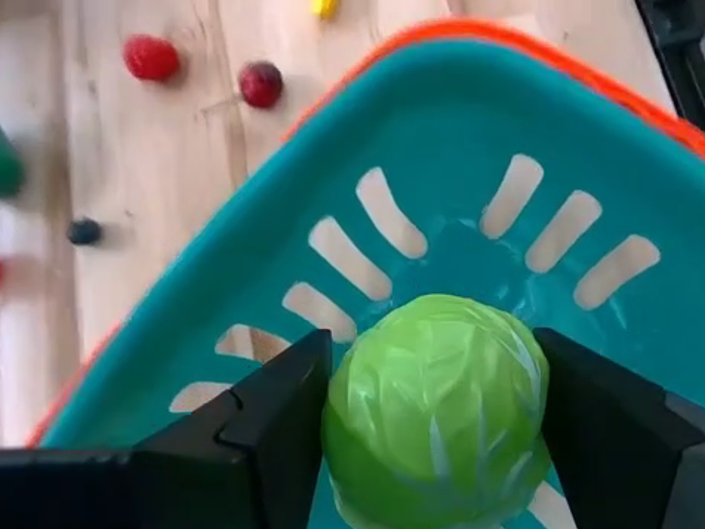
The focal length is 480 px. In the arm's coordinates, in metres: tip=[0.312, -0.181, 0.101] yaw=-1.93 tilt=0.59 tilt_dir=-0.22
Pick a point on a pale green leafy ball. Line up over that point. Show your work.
Pale green leafy ball: pixel (434, 408)
Going straight down, the gripper lands at: (439, 354)
Offset right in the image: about -0.001 m
Offset up in the image: about -0.010 m
Image right, in the arm's axes = (cos(yaw), sin(yaw)) = (cos(-1.93), sin(-1.93)) = (-0.352, -0.936)
Image up, in the arm's axes = (-sin(yaw), cos(yaw)) = (0.936, -0.352)
Move = offset right * image right + offset up * image up = -0.001 * (-0.352, -0.936) + (-0.010) * (0.936, -0.352) = (-0.009, 0.004) m
New position = tip + move = (0.312, -0.181) + (-0.009, 0.004) = (0.303, -0.177) m
Length of the move = sqrt((-0.009)^2 + 0.004^2) = 0.010 m
Lined up before the move (within 0.02 m)? 0.010 < 0.02, so yes
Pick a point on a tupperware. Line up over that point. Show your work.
Tupperware: pixel (689, 341)
Going straight down, the gripper lands at: (439, 354)
Offset right in the image: about 0.094 m
Offset up in the image: about 0.010 m
Image right, in the arm's axes = (cos(yaw), sin(yaw)) = (cos(-1.93), sin(-1.93)) = (-0.352, -0.936)
Image up, in the arm's axes = (-sin(yaw), cos(yaw)) = (0.936, -0.352)
Move = offset right * image right + offset up * image up = 0.094 * (-0.352, -0.936) + 0.010 * (0.936, -0.352) = (-0.024, -0.092) m
New position = tip + move = (0.312, -0.181) + (-0.024, -0.092) = (0.288, -0.273) m
Length of the move = sqrt((-0.024)^2 + (-0.092)^2) = 0.095 m
Lined up before the move (within 0.02 m)? 0.095 >= 0.02, so no
